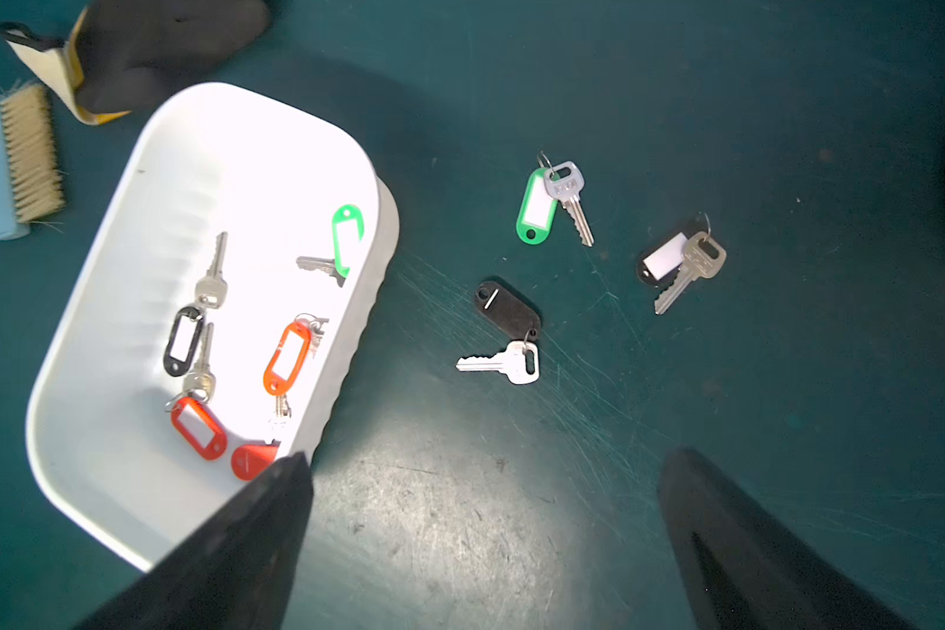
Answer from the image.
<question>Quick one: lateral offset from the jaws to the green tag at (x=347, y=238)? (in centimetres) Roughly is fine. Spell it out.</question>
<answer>left: ten centimetres</answer>
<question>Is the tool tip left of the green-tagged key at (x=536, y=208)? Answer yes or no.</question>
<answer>yes</answer>
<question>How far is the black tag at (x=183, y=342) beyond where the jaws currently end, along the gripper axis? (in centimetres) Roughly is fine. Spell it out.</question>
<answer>seventeen centimetres</answer>
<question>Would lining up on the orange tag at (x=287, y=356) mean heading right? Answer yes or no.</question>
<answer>no</answer>
